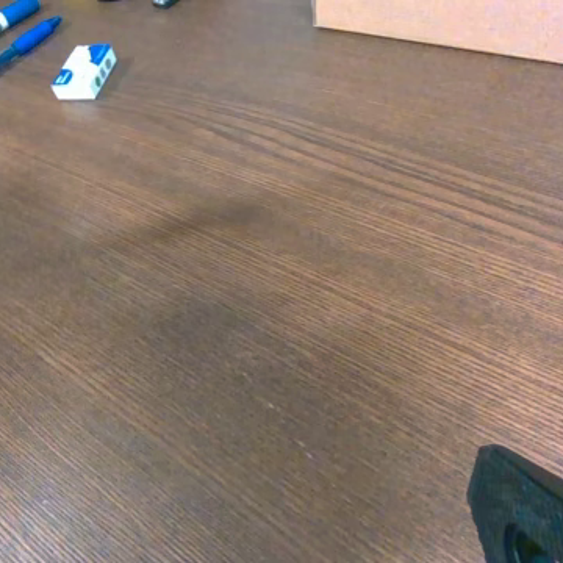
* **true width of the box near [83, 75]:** 34 mm
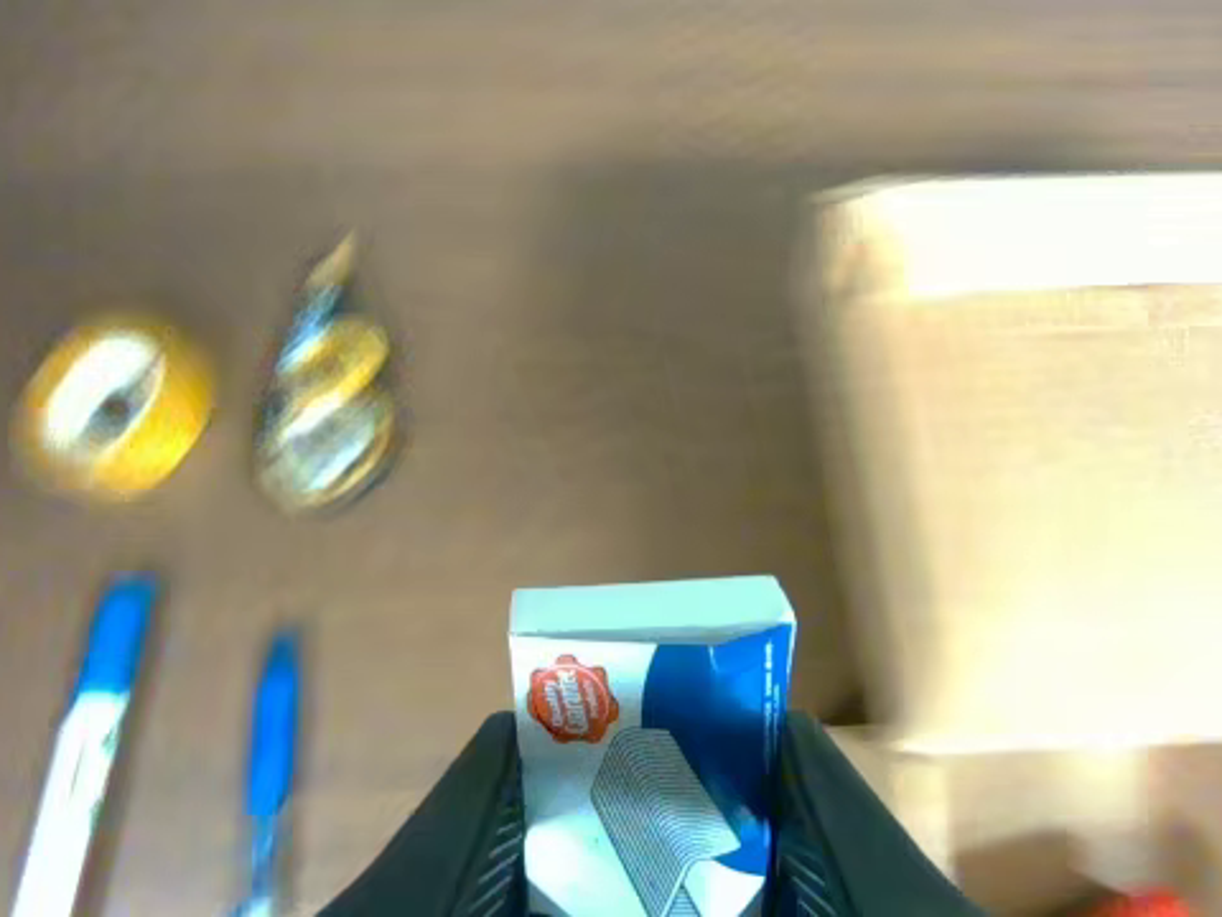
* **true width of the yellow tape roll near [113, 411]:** 55 mm
